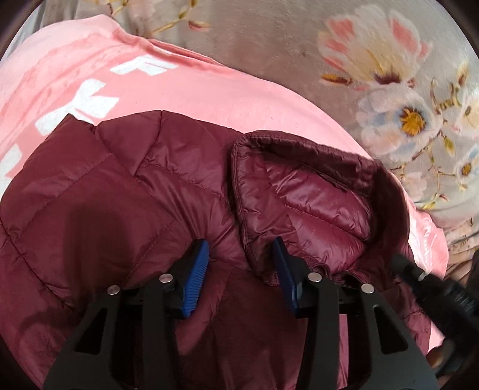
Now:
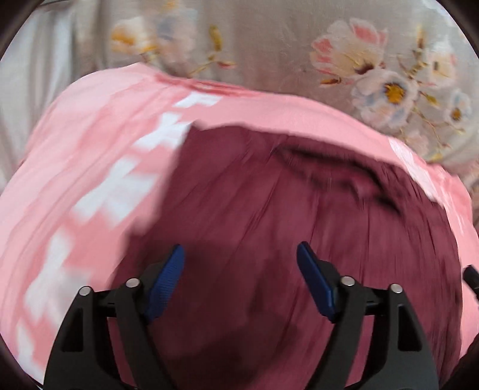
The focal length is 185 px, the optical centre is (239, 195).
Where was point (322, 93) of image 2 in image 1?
[319, 91]
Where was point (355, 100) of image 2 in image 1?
[361, 113]
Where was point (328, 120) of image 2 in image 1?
[318, 130]
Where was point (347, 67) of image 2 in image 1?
[366, 68]
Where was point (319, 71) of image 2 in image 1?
[324, 61]
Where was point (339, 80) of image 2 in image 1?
[348, 81]
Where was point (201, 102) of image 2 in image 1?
[143, 68]
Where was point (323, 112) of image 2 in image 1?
[314, 117]
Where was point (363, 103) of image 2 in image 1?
[369, 121]
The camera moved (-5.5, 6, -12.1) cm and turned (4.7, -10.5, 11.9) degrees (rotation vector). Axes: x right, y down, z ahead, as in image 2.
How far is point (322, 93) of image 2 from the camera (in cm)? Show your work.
Same point in image 1: (319, 91)
Lens distortion: too large to triangulate
Depth by eye: about 38.5 cm
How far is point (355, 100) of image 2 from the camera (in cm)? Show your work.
Same point in image 1: (361, 113)
Lens distortion: too large to triangulate
Depth by eye: about 36.9 cm
